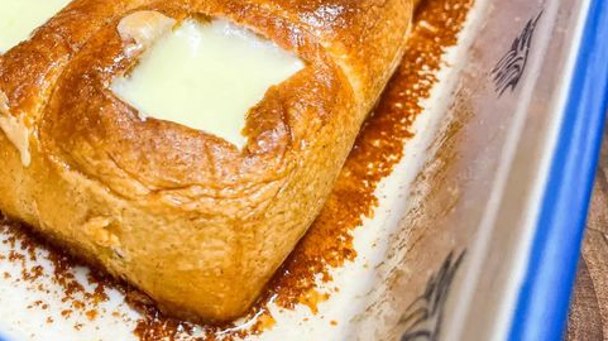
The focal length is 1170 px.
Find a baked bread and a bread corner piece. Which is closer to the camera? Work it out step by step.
Baked bread: at (87, 39), depth: about 28.5 cm
Bread corner piece: at (195, 150), depth: about 25.7 cm
Compare the depths: 25.7 < 28.5
Closer to the camera: bread corner piece
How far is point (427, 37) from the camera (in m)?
0.34
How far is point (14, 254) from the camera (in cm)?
28.7
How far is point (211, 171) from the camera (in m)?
0.26
